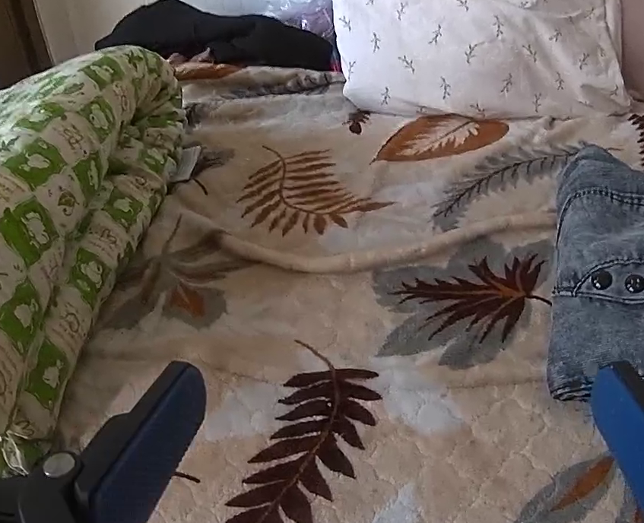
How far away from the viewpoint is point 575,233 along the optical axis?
0.984 feet

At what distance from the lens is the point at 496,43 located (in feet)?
1.569

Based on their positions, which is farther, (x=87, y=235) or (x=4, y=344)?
(x=87, y=235)

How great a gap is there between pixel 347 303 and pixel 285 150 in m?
0.254

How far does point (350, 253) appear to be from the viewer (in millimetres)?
377

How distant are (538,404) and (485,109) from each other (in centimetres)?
38.2

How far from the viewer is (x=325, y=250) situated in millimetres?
396

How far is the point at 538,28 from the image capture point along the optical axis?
0.461m

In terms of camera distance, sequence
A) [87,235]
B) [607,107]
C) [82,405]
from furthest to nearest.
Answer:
[607,107], [87,235], [82,405]

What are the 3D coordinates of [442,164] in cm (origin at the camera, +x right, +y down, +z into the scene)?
(12.5, -10.2, 47.1)

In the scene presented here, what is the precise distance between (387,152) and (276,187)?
0.425 feet

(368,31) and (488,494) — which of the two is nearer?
(488,494)

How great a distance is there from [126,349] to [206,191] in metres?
0.214

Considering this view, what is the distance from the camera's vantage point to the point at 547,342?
0.291 meters

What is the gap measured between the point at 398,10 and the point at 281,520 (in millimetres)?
551

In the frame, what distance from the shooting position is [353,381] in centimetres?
29.4

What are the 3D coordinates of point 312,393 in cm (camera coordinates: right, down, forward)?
(-0.8, 8.5, 29.2)

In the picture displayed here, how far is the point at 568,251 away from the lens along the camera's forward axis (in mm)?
296

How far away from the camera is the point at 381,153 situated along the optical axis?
50.1cm

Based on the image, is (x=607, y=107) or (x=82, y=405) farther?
(x=607, y=107)

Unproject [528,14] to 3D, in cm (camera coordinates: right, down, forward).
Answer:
(23.8, -29.4, 45.9)

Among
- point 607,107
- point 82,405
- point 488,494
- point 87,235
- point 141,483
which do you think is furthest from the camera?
point 607,107

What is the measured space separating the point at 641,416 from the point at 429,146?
0.459 meters
